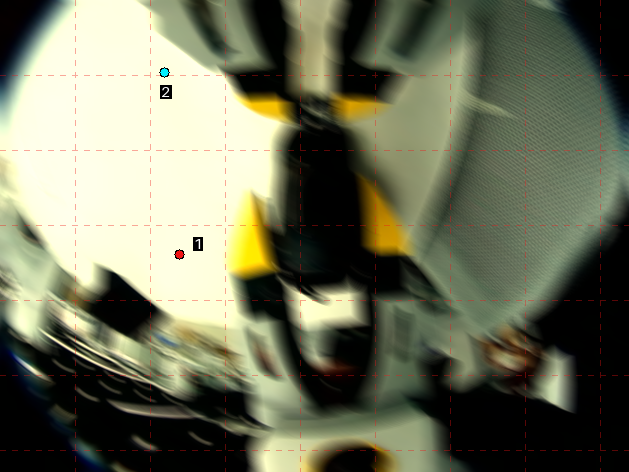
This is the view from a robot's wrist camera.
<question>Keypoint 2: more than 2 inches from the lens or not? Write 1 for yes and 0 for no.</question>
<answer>1</answer>
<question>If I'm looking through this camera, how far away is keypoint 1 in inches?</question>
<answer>Its depth is about 9.0 inches.</answer>
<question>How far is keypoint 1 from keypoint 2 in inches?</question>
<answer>Somewhere around 8.5 inches.</answer>
